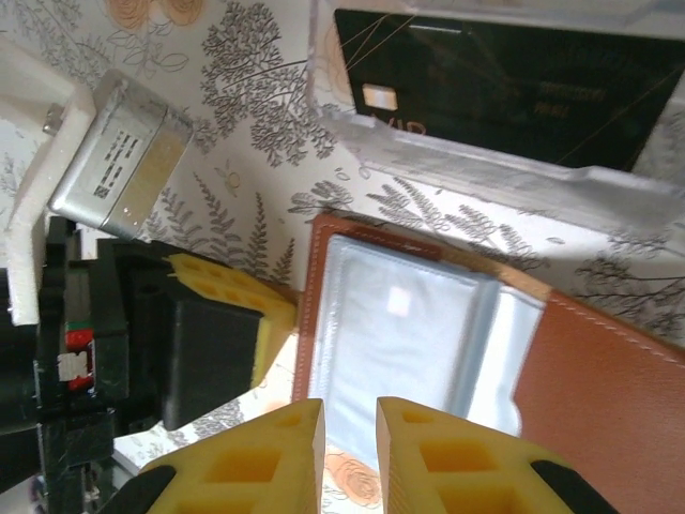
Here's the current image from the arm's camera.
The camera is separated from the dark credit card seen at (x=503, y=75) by 0.103 m.
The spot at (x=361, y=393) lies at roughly 0.180 m from the camera.
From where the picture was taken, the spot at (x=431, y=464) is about 0.071 m away.
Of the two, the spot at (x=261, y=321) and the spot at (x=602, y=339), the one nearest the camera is the spot at (x=602, y=339).
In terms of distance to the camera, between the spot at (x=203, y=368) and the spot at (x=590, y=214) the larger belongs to the spot at (x=203, y=368).
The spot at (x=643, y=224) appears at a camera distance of 0.128 m.
